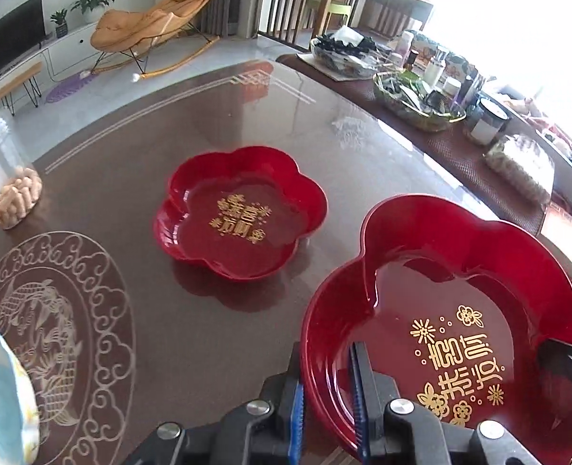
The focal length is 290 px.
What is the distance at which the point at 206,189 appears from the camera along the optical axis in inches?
13.60

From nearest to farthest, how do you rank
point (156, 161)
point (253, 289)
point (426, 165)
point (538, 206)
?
point (253, 289) < point (156, 161) < point (426, 165) < point (538, 206)

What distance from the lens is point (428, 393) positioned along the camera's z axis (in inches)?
4.43

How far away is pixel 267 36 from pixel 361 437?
2443 mm

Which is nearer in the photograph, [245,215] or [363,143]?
[245,215]

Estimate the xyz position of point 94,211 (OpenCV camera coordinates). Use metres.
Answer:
(-0.257, -0.038, 0.331)

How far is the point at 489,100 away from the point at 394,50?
37.4 cm

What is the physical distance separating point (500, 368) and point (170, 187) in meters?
0.334

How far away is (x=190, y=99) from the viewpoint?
19.24 inches

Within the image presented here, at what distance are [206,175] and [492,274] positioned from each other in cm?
31.3

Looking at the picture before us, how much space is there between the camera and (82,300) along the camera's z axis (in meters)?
0.262

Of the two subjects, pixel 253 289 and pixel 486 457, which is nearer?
pixel 486 457

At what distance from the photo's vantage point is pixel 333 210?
0.358 meters

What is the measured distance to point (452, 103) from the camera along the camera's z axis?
2.228 ft

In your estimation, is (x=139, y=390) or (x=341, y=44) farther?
(x=341, y=44)

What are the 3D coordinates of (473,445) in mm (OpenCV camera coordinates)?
(47, 53, 48)

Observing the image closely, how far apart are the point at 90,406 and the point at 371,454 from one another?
28.2 centimetres

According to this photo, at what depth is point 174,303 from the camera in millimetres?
272

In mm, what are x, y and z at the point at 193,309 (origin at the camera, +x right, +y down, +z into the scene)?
(-93, 72, 270)

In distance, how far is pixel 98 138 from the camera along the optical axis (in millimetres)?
418

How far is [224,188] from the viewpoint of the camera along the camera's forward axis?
0.353m

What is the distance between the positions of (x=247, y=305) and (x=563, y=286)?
0.265 metres

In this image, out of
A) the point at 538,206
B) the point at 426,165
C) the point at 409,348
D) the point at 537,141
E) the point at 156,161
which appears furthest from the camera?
the point at 537,141
